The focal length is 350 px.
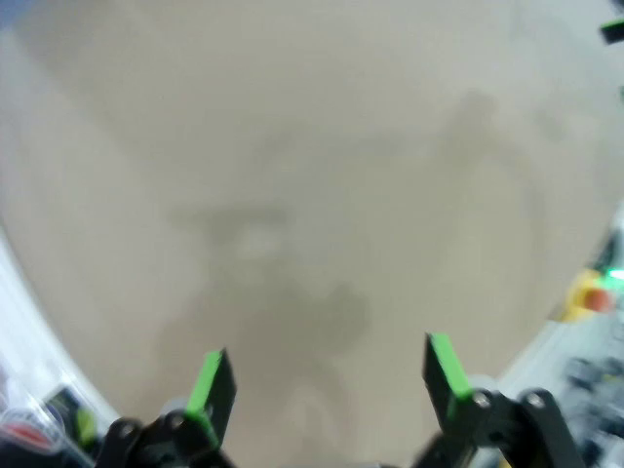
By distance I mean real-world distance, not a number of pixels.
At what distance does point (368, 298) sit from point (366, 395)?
0.084 meters

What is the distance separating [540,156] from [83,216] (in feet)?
1.418

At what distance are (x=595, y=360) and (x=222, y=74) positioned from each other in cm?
77.5

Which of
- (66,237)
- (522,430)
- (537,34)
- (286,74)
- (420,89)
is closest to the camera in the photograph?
(522,430)

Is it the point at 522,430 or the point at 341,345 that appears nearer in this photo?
the point at 522,430

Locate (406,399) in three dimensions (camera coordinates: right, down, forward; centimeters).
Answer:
(7.7, 13.0, 28.8)

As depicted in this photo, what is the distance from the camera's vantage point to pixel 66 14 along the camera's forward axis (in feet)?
0.690

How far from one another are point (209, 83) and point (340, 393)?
26.9cm

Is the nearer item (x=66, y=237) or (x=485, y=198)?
(x=66, y=237)

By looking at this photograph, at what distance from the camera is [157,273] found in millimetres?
237

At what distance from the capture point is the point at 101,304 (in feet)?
0.745

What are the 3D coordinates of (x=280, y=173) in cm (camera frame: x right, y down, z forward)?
(-2.9, -5.9, 25.7)

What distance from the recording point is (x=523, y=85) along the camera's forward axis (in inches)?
12.31

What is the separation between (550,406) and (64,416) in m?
0.316

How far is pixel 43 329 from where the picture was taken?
210 mm

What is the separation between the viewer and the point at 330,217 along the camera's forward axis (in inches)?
10.50

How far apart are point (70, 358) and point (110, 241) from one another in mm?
98

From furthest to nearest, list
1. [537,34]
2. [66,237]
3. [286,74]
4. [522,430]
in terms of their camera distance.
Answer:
[537,34], [286,74], [66,237], [522,430]

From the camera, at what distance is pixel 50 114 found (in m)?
0.213

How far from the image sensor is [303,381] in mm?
266

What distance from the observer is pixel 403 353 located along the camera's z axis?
0.936 feet

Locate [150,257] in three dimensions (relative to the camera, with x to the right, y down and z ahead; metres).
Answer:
(-0.123, 0.004, 0.236)

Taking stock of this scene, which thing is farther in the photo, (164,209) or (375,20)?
(375,20)
